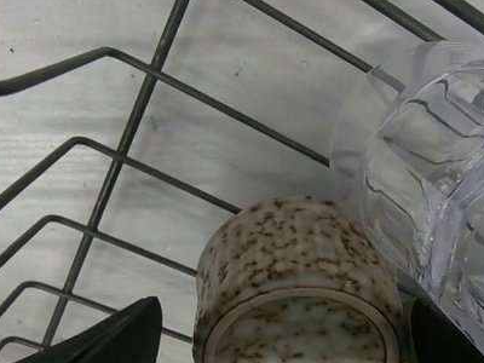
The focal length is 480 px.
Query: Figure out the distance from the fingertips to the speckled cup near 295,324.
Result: 1.8 centimetres.
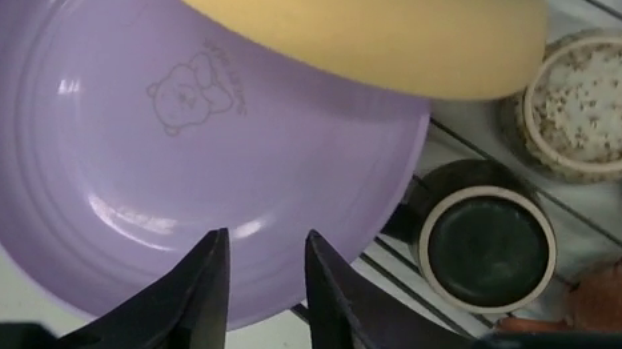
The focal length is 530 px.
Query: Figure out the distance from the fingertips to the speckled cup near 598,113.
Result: 16.2 centimetres.
